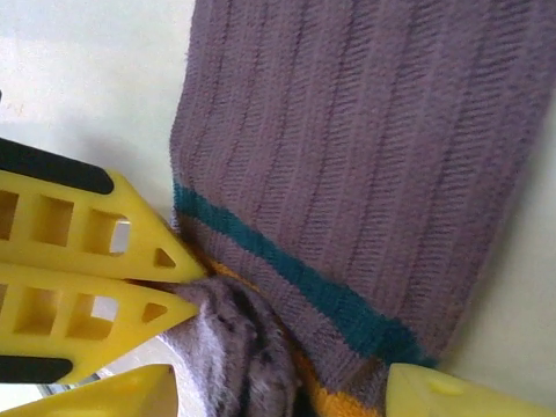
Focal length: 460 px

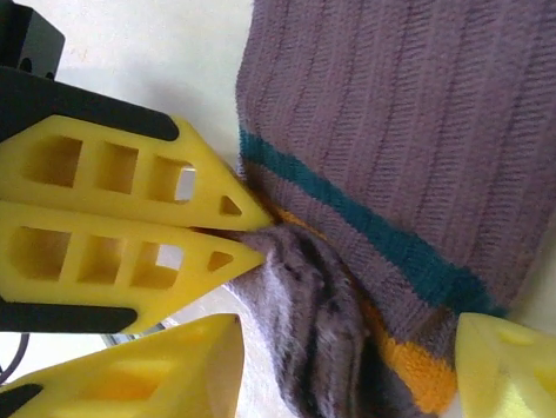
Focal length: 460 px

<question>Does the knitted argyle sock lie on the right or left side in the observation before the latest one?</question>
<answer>Right</answer>
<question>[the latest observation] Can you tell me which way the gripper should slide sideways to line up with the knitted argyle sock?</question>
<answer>Right</answer>
